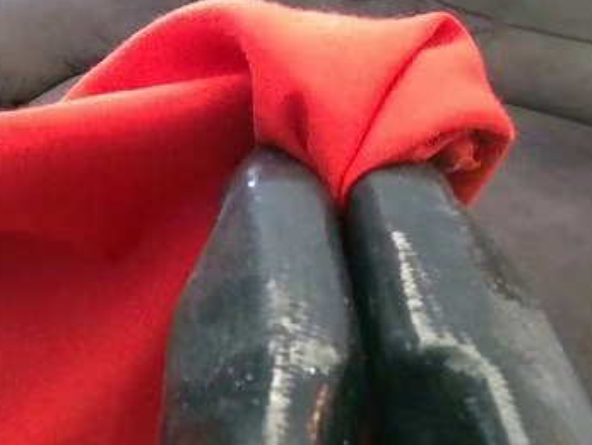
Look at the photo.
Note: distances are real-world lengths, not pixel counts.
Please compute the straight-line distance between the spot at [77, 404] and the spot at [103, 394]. Approx. 0.4 centimetres.
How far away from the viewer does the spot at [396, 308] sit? Approx. 6.0 centimetres.
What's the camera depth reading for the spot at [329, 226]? Approx. 6.5 centimetres.
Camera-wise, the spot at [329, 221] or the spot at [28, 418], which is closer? The spot at [329, 221].
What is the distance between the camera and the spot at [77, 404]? Approx. 9.7 centimetres.
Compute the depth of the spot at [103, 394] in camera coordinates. Approx. 9.6 centimetres.
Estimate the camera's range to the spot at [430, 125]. Approx. 7.3 centimetres.
